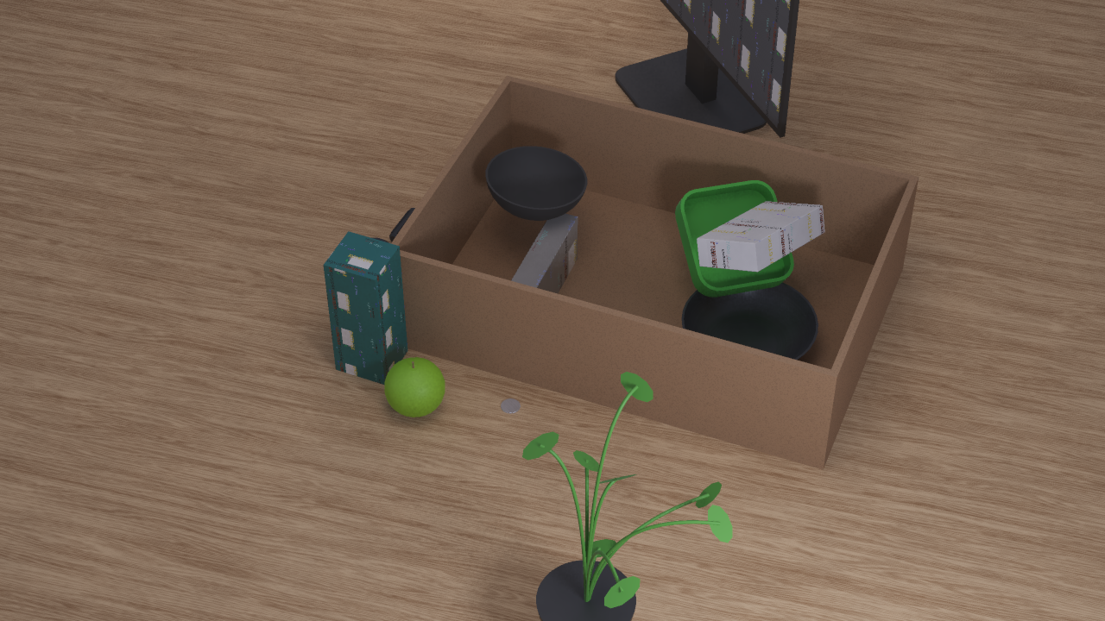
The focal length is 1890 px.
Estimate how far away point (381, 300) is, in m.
2.40
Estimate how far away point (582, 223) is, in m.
2.72
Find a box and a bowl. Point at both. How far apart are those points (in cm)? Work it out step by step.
Box: at (366, 306), depth ≈ 240.4 cm
Bowl: at (756, 319), depth ≈ 257.3 cm
Difference in the image plane ≈ 51.4 cm
Depth difference = 257.3 - 240.4 = 16.9 cm
Distance = sqrt(difference in the image plane^2 + depth difference^2) = sqrt(51.4^2 + 16.9^2) = 54.1 cm
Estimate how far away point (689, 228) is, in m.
2.56
